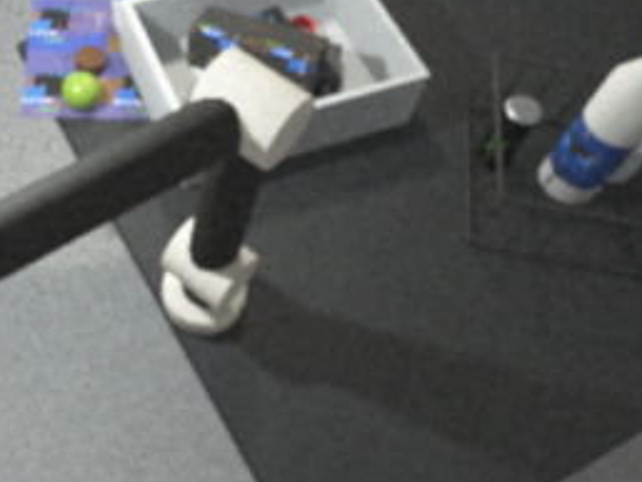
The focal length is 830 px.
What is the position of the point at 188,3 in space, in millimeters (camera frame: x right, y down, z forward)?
(-216, -395, 1349)

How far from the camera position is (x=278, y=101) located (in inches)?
31.60

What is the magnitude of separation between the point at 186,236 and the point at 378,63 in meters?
0.532

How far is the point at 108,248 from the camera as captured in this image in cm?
197.5

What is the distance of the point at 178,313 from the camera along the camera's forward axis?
1140 mm

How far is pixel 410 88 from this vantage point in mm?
1332

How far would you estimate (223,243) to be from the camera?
3.290 ft

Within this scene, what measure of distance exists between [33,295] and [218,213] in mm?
1087

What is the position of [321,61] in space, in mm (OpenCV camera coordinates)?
(0, -276, 1286)

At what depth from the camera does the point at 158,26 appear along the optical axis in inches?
53.59

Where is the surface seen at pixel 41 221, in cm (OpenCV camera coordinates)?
(-25.1, -1.6, 72.4)

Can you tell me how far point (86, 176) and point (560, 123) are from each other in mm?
959

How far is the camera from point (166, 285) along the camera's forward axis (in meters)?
1.154

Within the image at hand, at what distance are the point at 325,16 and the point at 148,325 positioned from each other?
829 mm

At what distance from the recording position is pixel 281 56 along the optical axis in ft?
4.083

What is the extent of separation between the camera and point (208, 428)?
1.823 meters
